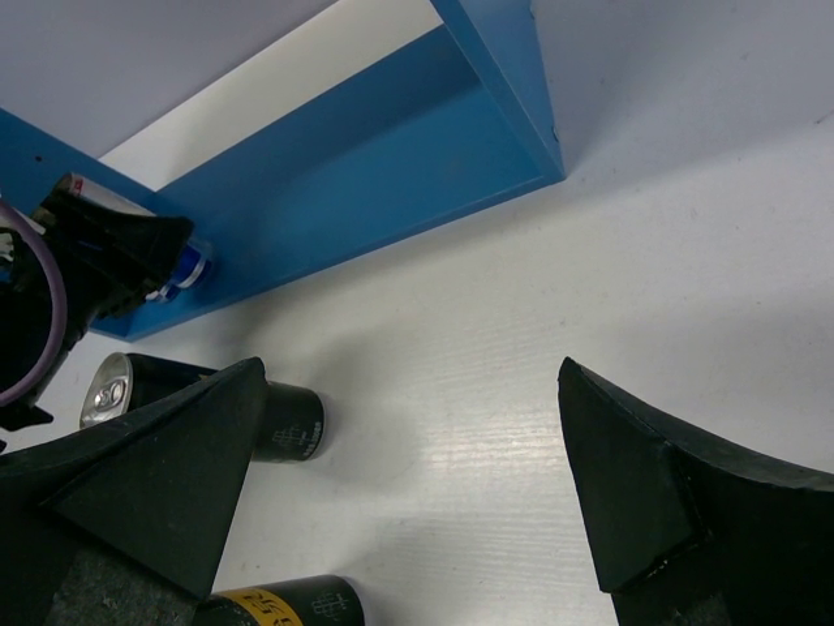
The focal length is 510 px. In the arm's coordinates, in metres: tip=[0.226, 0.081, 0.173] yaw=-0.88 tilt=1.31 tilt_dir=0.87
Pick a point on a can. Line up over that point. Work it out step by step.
Can: pixel (128, 381)
Where the gripper would land: (586, 441)
Offset right in the picture: about -0.196 m
Offset up in the picture: about 0.027 m
Picture right, in the arm's axes = (cos(yaw), sin(yaw)) = (cos(-0.88), sin(-0.88)) = (0.637, -0.771)
Picture up, in the arm's axes = (-sin(yaw), cos(yaw)) = (0.771, 0.637)
Move = offset right * picture right + offset up * picture up = -0.196 * (0.637, -0.771) + 0.027 * (0.771, 0.637) = (-0.104, 0.168) m
New position = tip + move = (0.226, 0.081) + (-0.104, 0.168) = (0.122, 0.249) m
Length of the move = sqrt((-0.104)^2 + 0.168^2) = 0.198 m
Already lined up (within 0.02 m)? 0.198 >= 0.02, so no
